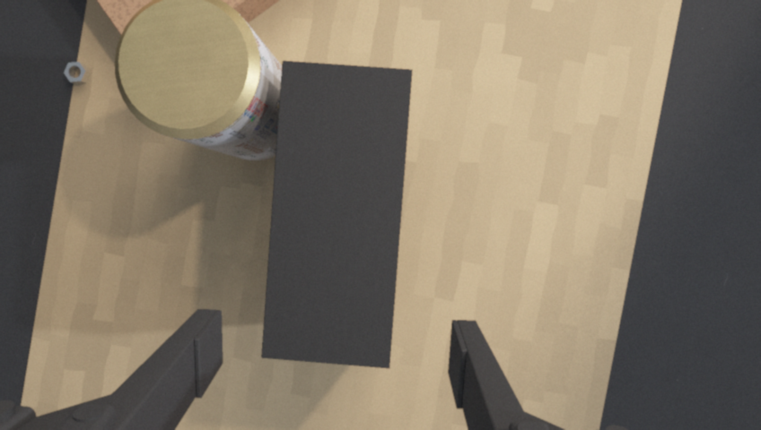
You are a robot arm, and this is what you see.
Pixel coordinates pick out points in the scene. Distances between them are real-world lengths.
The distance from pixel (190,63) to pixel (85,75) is 0.168 m.
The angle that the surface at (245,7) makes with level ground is 90 deg.
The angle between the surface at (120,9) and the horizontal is 0 deg.
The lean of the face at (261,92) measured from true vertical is 0 deg.
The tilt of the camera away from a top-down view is 2 deg.
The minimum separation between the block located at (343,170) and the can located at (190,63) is 0.009 m.
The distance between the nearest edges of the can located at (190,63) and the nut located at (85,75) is 0.083 m.
